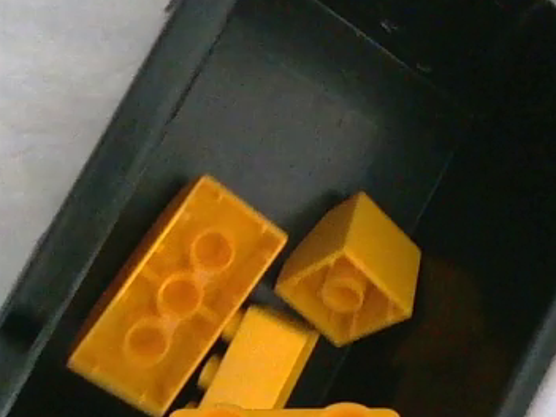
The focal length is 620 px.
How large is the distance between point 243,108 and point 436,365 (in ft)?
0.320

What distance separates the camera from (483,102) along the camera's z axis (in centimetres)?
20.6

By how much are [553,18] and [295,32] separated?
0.080m

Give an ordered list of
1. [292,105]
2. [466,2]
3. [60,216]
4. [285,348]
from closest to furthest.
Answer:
[60,216]
[466,2]
[285,348]
[292,105]

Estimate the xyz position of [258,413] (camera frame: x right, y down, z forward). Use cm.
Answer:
(-0.2, 2.6, 7.8)

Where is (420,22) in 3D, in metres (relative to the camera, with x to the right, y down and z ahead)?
(0.041, -0.053, 0.180)

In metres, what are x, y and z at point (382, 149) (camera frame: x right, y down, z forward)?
(0.036, -0.020, 0.214)

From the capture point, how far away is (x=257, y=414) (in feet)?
0.254

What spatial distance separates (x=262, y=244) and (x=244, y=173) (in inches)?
1.14

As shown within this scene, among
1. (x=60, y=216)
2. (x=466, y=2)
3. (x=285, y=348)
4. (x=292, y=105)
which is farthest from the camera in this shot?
(x=292, y=105)

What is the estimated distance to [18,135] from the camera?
182 mm

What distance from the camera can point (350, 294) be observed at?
0.193 metres

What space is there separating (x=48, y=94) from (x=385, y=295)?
0.117 m

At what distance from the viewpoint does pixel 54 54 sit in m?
0.183

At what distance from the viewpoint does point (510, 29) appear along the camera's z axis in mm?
160

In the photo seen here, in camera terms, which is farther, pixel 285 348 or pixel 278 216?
pixel 278 216

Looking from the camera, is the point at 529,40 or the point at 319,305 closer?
the point at 529,40

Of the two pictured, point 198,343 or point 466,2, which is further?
point 198,343

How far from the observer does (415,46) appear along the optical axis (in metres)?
0.196

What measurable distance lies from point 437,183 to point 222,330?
0.094 m

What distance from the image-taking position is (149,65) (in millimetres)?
117

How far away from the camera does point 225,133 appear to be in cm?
19.8

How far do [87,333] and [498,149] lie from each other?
0.443ft
